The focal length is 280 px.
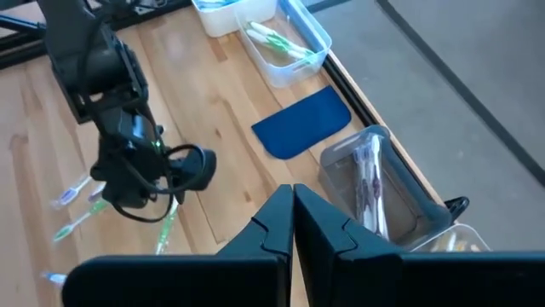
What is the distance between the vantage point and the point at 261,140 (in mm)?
555

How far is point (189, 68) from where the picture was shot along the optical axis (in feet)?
2.051

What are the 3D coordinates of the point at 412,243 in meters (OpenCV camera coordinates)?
(0.224, 0.146, 0.436)

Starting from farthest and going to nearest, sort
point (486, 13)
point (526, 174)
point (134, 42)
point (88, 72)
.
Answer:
point (486, 13), point (526, 174), point (134, 42), point (88, 72)

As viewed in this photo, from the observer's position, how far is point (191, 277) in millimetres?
35

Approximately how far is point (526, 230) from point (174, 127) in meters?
1.630

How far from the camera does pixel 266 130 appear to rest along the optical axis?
56.4cm

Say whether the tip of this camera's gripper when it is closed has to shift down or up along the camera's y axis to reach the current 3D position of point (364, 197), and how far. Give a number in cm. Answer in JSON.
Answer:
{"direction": "down", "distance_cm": 6.2}

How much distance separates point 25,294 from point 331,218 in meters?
0.597

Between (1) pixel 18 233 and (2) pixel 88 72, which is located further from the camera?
(1) pixel 18 233

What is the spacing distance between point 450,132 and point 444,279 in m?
1.738

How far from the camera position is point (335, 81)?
1.999 feet

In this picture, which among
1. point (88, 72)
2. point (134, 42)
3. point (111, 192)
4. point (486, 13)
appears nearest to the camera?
point (88, 72)

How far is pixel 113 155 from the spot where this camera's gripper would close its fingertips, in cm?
24.9

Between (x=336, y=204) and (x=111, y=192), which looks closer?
(x=111, y=192)

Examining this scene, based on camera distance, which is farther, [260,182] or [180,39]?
[180,39]

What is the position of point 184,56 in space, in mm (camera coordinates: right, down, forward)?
(-199, -217, 638)

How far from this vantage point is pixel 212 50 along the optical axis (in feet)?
2.116

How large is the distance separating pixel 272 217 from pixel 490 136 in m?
1.847

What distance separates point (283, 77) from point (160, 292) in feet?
1.837

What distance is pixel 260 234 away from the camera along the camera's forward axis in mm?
67

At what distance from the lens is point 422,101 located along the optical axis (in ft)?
5.137

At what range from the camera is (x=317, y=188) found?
0.521 metres

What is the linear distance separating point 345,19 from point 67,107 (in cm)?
171.0

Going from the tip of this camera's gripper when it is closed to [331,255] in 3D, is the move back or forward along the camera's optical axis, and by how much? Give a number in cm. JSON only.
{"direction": "back", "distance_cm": 4.5}

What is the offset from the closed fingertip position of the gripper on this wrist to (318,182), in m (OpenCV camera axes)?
(0.080, 0.041, 0.416)

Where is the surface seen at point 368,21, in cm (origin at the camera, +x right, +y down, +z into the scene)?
(63.5, -84.1, 180.1)
